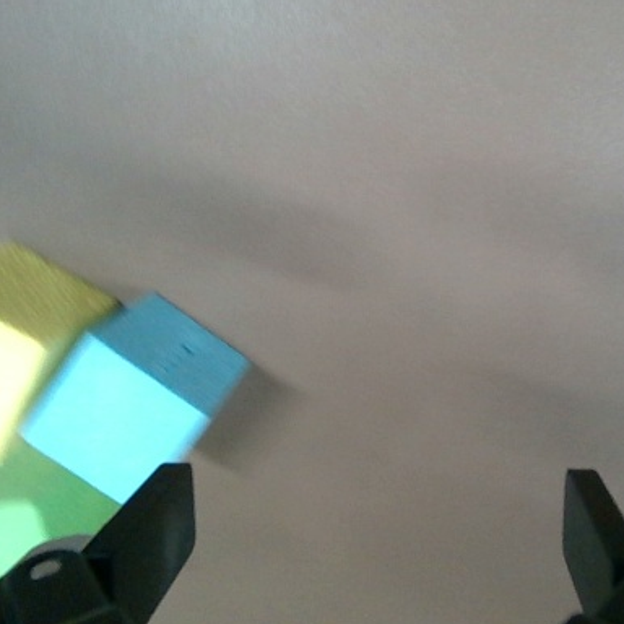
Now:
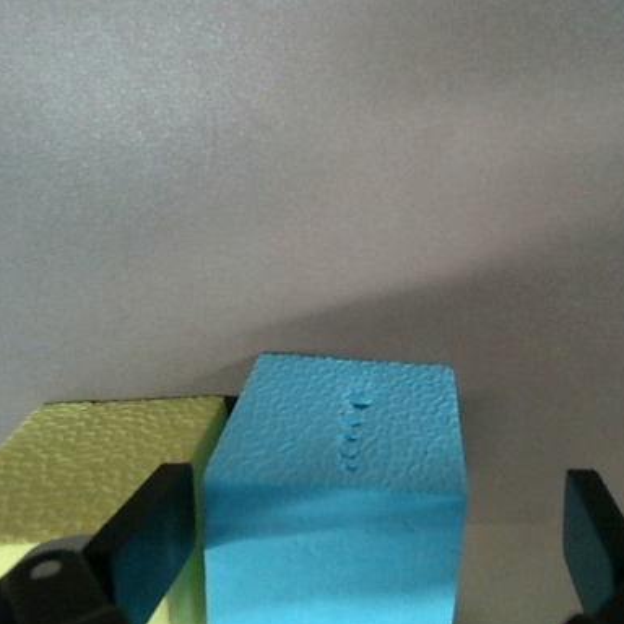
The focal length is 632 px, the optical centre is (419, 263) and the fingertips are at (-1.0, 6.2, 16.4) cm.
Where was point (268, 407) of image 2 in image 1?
[141, 321]
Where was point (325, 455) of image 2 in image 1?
[155, 361]
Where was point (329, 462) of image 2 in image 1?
[155, 365]
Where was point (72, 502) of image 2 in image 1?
[13, 310]
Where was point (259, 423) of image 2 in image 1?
[132, 326]
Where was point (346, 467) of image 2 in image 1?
[160, 372]
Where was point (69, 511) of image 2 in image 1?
[9, 311]
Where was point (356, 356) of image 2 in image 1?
[202, 324]
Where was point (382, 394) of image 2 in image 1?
[202, 351]
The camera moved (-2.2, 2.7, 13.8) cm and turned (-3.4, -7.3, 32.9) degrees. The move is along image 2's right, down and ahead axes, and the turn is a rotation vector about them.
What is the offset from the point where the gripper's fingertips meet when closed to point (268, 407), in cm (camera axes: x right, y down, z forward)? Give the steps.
Match in image 1: (141, 321)
Lens distortion: small
With the camera's turn undone = (141, 321) rotated by (3.4, 7.3, -32.9) degrees = (291, 396)
Disparity in x = 291 - 268 = 23 px
Pixels from centre = 291 - 419 = -128 px
Depth = (focal length * move right - pixels from centre * move ahead) / disparity = (632 * (-2.2) - (-128) * 13.8) / 23 = (-1390.4 - (-1766.4)) / 23 = 376 / 23 = 16.3 cm
Right of the camera = (x - centre x) * depth / focal length = (268 - 419) * 16.3 / 632 = -3.9 cm
Down from the camera = (y - centre y) * depth / focal length = (407 - 263) * 16.3 / 632 = 3.7 cm
From the fingertips = (right, down, depth) - fingertips = (-3.9, 3.7, 16.3) - (-1.0, 6.2, 16.4) = (-2.9, -2.5, -0.1) cm
Would the fingertips close on that exact spot? no
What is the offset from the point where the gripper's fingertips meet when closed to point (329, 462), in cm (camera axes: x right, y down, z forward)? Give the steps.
Match in image 1: (155, 365)
Lens distortion: small, but there's too little parallax to triangulate reliably
Depth: about 14.6 cm
Right of the camera = (x - centre x) * depth / focal length = (329 - 419) * 14.6 / 632 = -2.1 cm
Down from the camera = (y - centre y) * depth / focal length = (462 - 263) * 14.6 / 632 = 4.6 cm
From the fingertips = (right, down, depth) - fingertips = (-2.1, 4.6, 14.6) - (-1.0, 6.2, 16.4) = (-1.1, -1.6, -1.8) cm
Would the fingertips close on that exact spot? maybe
